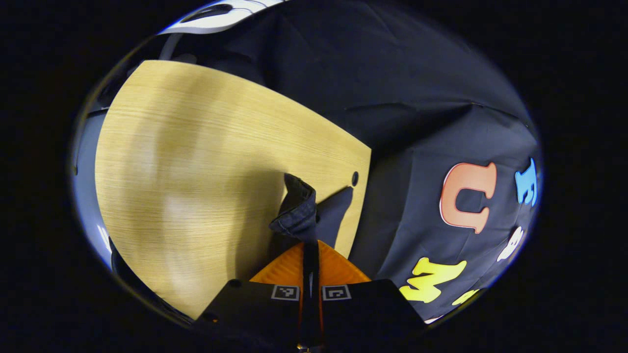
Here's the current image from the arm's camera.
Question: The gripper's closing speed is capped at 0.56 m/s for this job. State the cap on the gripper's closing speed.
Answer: The closing speed is capped at 0.56 m/s.

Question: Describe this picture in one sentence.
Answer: A wide-angle view from a gripper shows its orange fingers holding a piece of dark fabric over a light wooden surface, with colourful letters on a black covering to the right.

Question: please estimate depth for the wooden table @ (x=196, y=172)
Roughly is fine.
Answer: 16 cm

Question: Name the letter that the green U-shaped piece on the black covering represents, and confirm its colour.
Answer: It's a U, but it's orange-red, not green.

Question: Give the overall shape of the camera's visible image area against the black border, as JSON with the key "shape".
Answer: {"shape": "oval"}

